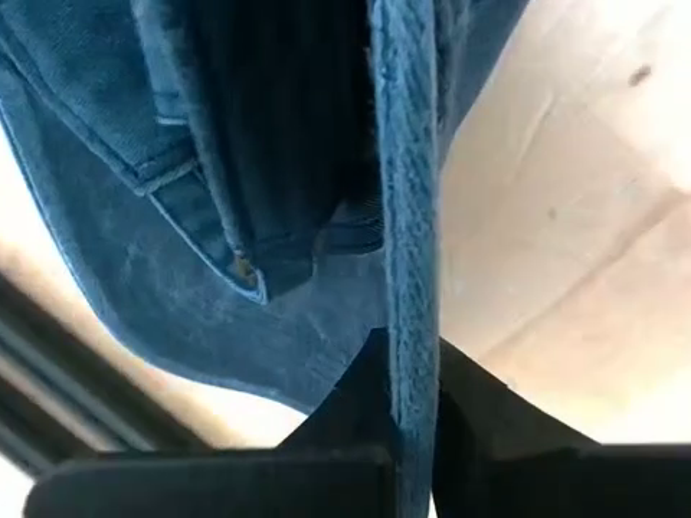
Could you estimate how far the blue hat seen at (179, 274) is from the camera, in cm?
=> 15.9
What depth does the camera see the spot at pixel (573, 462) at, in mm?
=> 36
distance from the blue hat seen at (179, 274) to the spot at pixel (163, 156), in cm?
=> 4.4
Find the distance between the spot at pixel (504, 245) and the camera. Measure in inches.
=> 7.2
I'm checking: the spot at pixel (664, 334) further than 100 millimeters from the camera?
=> Yes
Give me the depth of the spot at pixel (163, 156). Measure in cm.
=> 13.2
